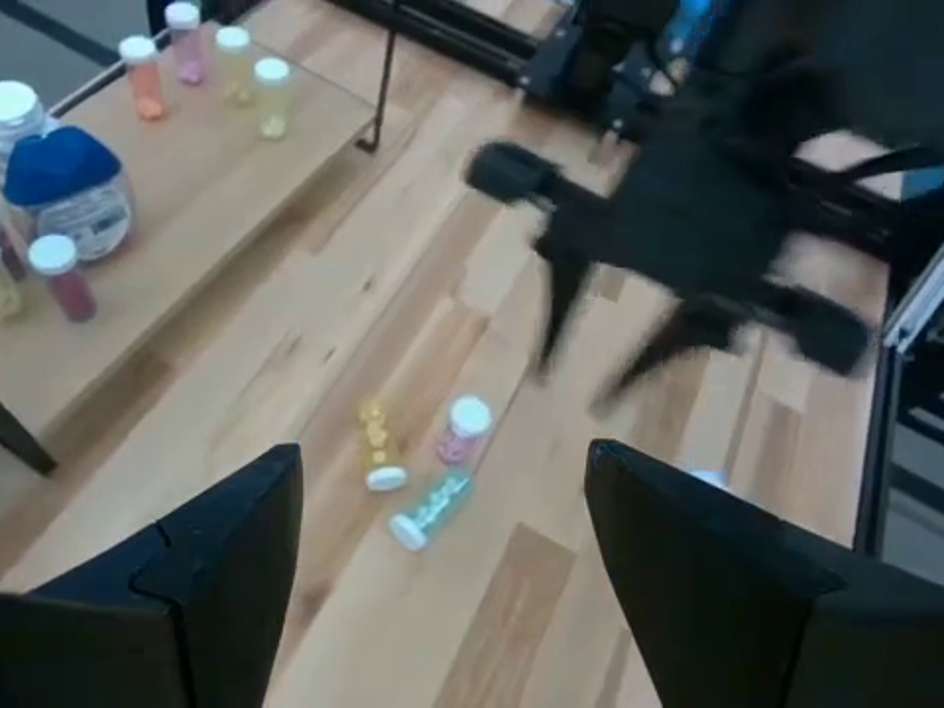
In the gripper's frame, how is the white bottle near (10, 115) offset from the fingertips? 25.1 cm left, 6.5 cm up, 33.4 cm forward
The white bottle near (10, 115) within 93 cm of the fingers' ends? yes
